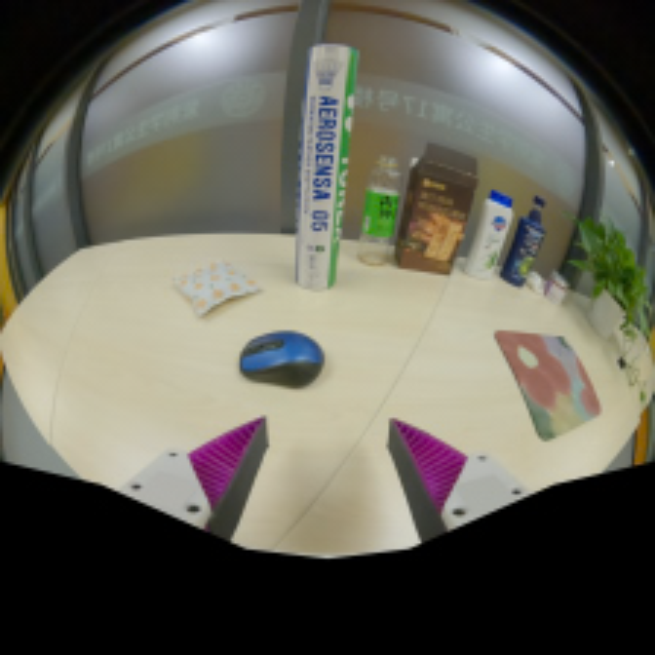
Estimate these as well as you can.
the mouse measured width = 55 millimetres
approx. length of the mouse = 86 millimetres
